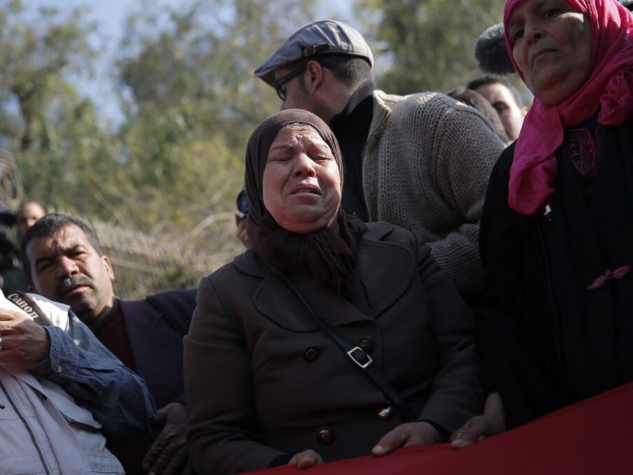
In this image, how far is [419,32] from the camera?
1737 centimetres

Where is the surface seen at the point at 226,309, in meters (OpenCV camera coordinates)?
(-0.32, 0.26, 2.71)

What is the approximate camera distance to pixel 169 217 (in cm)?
1496

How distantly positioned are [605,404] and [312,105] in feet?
7.93

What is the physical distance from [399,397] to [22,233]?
4521 mm

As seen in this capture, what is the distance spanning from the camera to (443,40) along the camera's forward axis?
16933mm

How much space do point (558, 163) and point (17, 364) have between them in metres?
2.15

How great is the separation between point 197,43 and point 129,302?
24.8 m

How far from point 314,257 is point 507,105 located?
333 centimetres

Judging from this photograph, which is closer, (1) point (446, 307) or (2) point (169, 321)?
(1) point (446, 307)

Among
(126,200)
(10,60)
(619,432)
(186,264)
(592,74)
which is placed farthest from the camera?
(10,60)

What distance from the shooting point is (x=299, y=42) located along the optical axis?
4.10 meters

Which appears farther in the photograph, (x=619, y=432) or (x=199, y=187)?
(x=199, y=187)

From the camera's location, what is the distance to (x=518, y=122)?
556 cm

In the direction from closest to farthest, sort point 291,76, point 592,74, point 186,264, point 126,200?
point 592,74 < point 291,76 < point 186,264 < point 126,200

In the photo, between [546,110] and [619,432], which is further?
[546,110]

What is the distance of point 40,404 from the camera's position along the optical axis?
114 inches

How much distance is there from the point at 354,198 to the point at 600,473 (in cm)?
212

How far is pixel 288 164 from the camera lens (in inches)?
111

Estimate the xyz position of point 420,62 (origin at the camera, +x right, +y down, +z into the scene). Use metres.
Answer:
(2.31, -3.89, 16.82)

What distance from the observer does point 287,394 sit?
2.55m

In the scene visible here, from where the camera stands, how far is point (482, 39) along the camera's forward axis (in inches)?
170

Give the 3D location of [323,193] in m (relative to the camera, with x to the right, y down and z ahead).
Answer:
(0.03, -0.16, 2.81)
